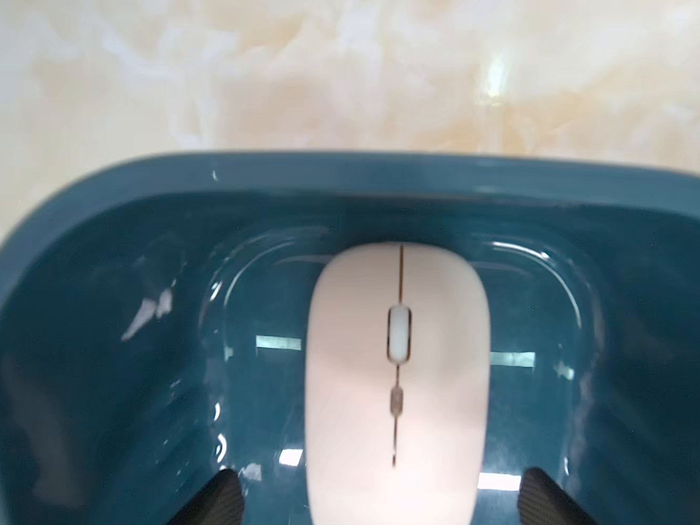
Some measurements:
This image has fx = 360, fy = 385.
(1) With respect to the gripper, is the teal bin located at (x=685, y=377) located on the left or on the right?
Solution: right
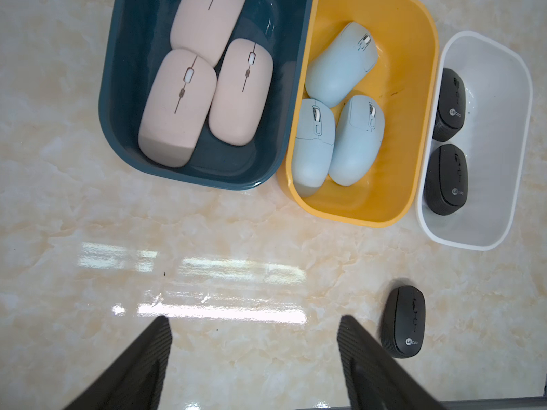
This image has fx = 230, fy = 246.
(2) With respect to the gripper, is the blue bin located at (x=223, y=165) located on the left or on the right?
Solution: left
